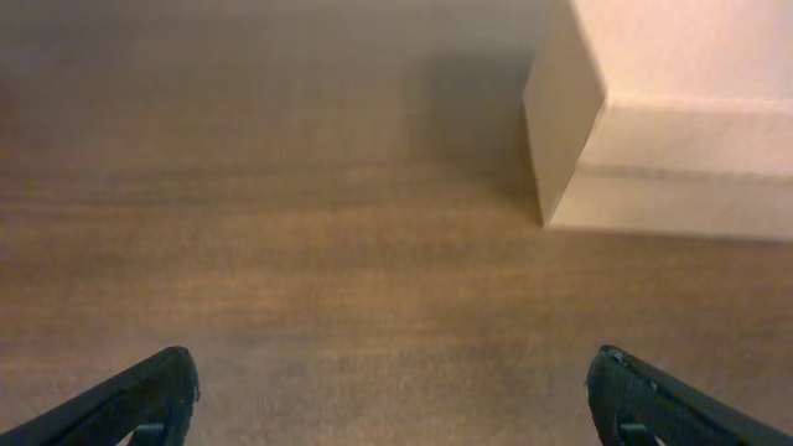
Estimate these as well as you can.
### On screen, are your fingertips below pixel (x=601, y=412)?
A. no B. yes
A

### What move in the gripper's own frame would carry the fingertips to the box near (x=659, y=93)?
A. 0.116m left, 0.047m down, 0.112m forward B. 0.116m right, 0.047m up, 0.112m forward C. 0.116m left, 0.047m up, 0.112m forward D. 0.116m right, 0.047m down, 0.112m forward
B

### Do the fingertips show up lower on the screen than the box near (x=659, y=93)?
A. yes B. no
A

